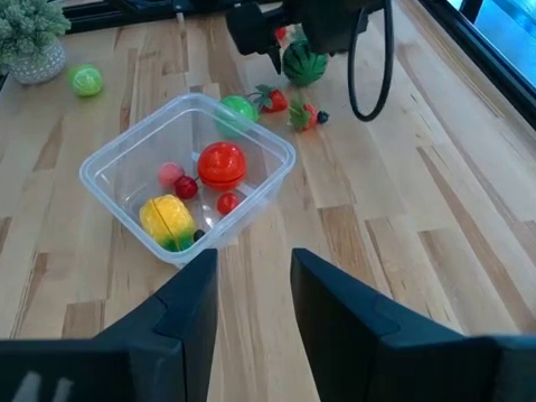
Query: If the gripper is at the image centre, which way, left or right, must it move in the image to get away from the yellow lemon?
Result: right
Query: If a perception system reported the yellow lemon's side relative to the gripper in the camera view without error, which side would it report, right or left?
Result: left
